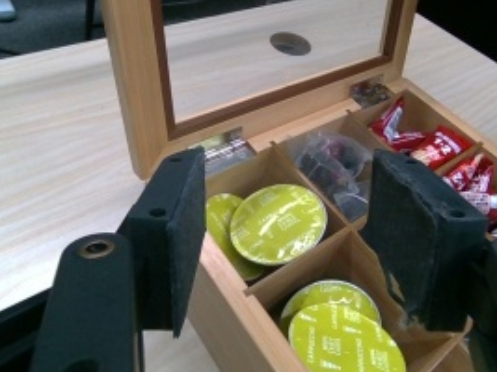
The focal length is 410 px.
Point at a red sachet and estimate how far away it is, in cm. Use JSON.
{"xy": [445, 144], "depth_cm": 27.8}
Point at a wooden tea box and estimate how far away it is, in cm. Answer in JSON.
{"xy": [242, 79], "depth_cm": 24.1}
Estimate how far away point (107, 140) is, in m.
0.326
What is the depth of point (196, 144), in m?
0.226
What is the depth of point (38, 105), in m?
0.339
